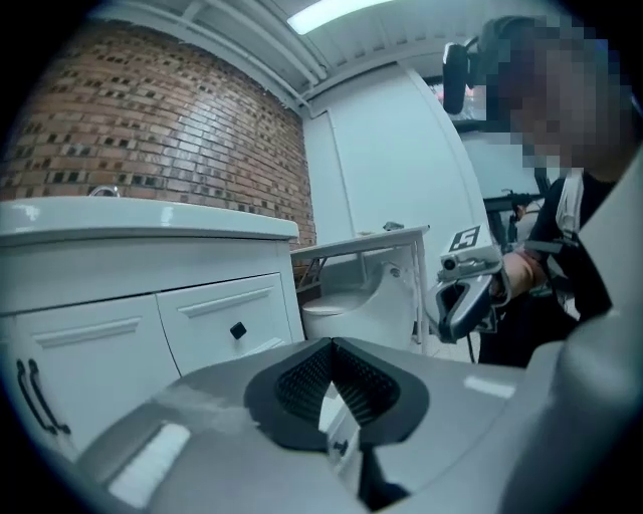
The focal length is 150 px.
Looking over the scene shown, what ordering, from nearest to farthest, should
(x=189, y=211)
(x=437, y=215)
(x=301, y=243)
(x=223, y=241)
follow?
1. (x=189, y=211)
2. (x=223, y=241)
3. (x=437, y=215)
4. (x=301, y=243)

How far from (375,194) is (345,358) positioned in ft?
4.313

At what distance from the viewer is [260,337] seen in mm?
336

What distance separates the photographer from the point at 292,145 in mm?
1350

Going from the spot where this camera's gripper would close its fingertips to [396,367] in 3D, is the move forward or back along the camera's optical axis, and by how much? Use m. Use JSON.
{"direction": "back", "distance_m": 0.052}

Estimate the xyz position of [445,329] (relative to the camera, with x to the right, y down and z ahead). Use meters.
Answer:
(0.121, 0.072, 0.120)

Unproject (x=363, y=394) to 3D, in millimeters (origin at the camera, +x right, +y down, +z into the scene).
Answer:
(21, 76, 67)

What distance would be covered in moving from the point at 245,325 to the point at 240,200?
824 millimetres

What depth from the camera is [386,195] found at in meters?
1.134

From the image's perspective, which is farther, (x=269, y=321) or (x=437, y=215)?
(x=437, y=215)

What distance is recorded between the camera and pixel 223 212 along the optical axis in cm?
27.5

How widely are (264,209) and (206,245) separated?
83.0 centimetres

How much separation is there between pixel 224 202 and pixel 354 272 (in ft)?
3.523

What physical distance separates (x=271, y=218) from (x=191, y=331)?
1.058 feet

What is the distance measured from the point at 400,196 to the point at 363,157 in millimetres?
505

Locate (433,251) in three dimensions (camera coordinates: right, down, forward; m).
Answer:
(0.805, -0.051, 0.987)

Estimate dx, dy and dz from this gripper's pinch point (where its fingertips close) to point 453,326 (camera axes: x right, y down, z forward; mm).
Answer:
(116, 13, 3)

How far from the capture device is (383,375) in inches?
2.21

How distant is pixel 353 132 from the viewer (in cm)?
121.8

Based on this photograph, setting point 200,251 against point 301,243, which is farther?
point 301,243

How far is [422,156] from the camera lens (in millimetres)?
948

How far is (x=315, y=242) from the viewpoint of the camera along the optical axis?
1.466 meters

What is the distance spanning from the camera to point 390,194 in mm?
1119

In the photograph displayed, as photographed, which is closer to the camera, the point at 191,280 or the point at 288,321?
the point at 191,280

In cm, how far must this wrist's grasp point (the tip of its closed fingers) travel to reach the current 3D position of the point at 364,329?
62.1

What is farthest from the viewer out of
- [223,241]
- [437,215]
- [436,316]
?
[437,215]

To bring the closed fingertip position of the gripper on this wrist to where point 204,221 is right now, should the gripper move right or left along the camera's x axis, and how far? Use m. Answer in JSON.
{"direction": "left", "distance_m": 0.236}
